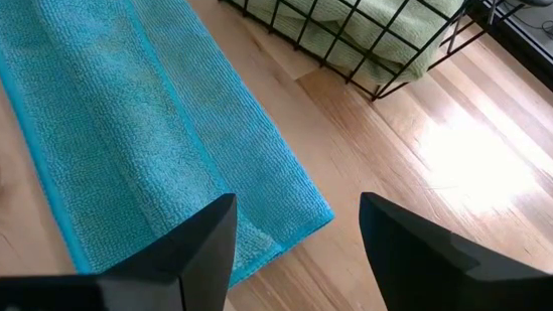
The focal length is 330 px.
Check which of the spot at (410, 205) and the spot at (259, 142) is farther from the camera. Between the spot at (410, 205) and the spot at (259, 142), the one lying at greater depth is the spot at (410, 205).
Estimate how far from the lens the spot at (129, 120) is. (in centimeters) The spot at (129, 120) lies at roughly 19.2 cm from the camera.
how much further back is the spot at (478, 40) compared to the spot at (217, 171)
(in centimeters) The camera's distance to the spot at (478, 40) is greater than its distance to the spot at (217, 171) by 17.9 cm.
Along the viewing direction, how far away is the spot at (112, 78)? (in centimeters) The distance between the camera and the spot at (112, 78) comes out to 20.1 cm.
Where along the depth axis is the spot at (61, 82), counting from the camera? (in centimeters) The camera sees the spot at (61, 82) at a depth of 19.4 cm.
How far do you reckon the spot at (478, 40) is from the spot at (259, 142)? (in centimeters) The Euclidean distance from the spot at (478, 40) to the spot at (259, 142) measures 32.3 cm.
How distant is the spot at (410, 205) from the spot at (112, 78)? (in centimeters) The spot at (410, 205) lies at a distance from the spot at (112, 78) of about 22.0 cm.
